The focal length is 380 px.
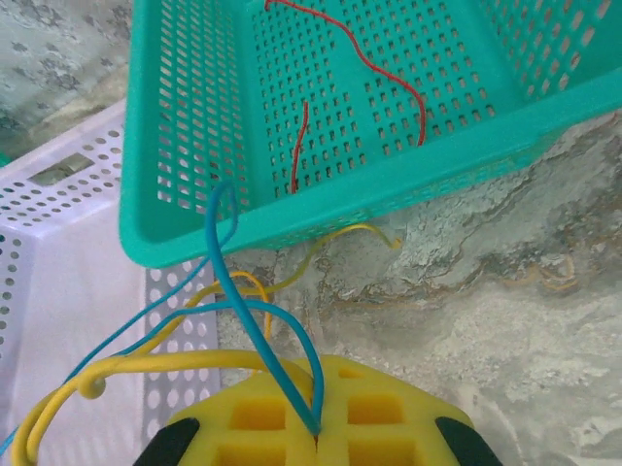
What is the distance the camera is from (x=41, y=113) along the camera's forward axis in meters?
0.505

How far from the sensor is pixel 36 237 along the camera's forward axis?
41.9 cm

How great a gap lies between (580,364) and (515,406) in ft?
0.126

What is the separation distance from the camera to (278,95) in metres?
0.333

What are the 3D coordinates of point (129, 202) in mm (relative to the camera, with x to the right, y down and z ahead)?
(-102, -17, 210)

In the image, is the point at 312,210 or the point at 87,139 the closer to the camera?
the point at 312,210

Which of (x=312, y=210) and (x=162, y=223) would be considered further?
(x=162, y=223)

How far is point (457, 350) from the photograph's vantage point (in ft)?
0.701

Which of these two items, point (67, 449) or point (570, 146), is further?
point (67, 449)

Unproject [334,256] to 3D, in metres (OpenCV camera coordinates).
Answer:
(0.016, 0.016, 0.265)

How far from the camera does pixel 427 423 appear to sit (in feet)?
0.201

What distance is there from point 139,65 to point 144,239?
0.132 metres

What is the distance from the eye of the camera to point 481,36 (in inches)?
10.49

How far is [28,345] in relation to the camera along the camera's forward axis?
14.44 inches

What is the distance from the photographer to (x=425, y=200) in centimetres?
24.9

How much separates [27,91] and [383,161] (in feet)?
1.726

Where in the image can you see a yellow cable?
(146, 365)

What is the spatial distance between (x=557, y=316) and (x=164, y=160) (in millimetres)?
243
